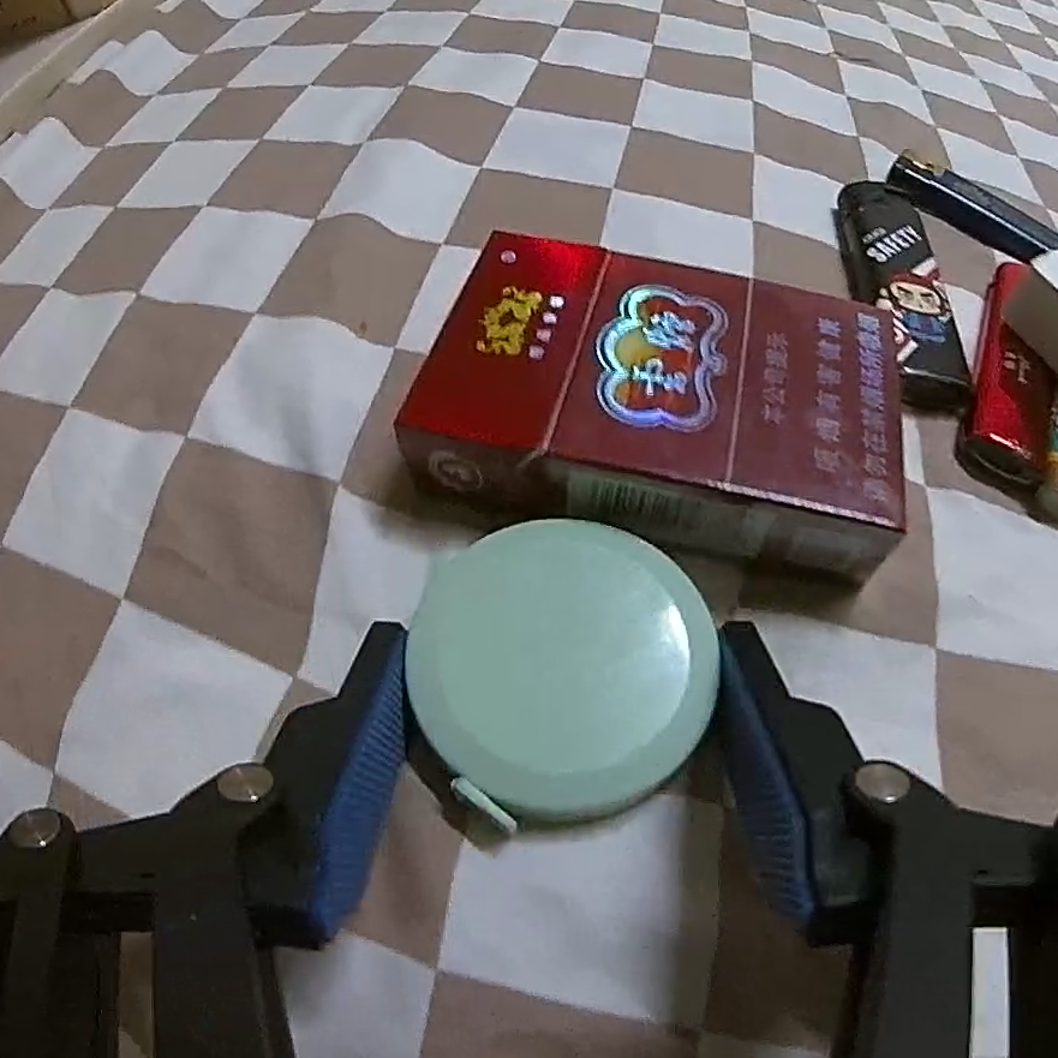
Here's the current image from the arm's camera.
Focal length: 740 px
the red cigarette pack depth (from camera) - 125 mm
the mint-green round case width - 48 mm
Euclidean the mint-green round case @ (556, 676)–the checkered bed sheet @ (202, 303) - 131 mm
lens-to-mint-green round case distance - 106 mm
